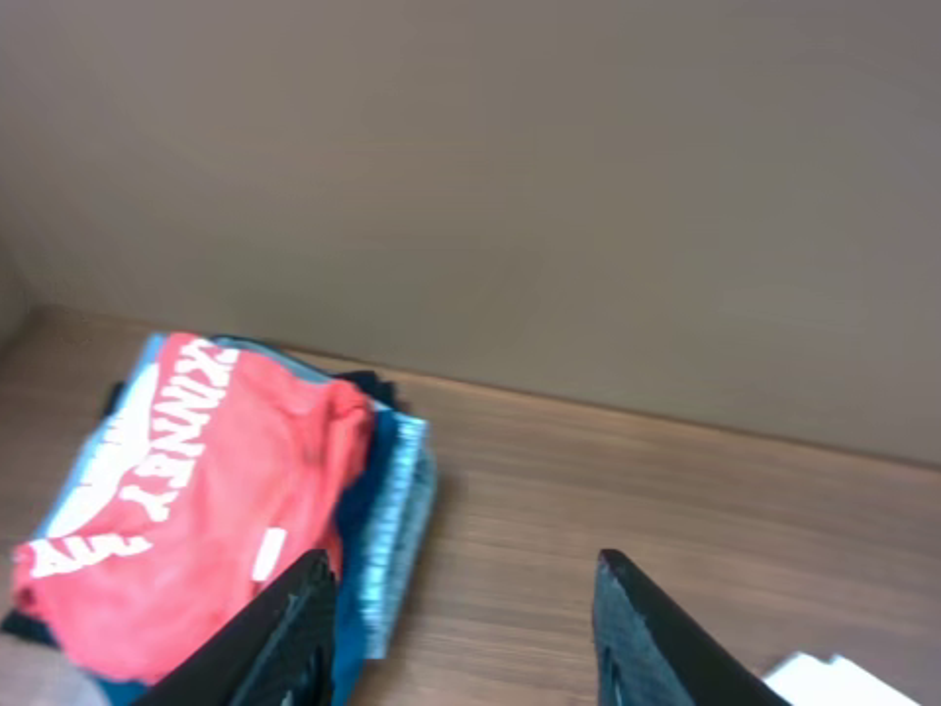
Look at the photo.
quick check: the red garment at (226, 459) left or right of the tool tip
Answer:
Left.
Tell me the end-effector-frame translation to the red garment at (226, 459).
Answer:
17.4 cm to the left, then 19.6 cm down, then 30.3 cm forward.
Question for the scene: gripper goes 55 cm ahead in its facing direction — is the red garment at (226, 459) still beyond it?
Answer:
No.
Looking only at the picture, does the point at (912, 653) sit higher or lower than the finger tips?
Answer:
Lower.
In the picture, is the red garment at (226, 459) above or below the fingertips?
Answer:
Above.
